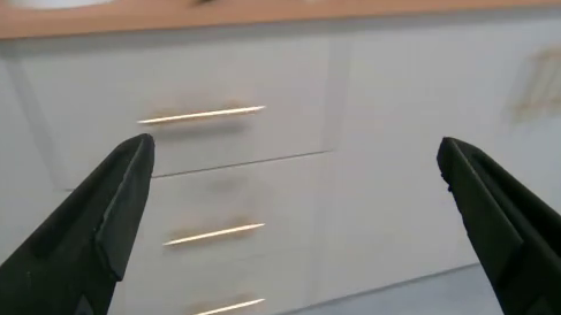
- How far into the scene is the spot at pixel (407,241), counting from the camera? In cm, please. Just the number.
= 92.5
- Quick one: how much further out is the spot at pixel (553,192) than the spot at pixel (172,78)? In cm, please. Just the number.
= 50.0
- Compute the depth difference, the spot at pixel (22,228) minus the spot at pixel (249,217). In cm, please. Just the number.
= -14.4
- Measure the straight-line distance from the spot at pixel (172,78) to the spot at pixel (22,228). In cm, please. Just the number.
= 32.9
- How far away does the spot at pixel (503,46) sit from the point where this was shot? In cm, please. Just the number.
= 65.2
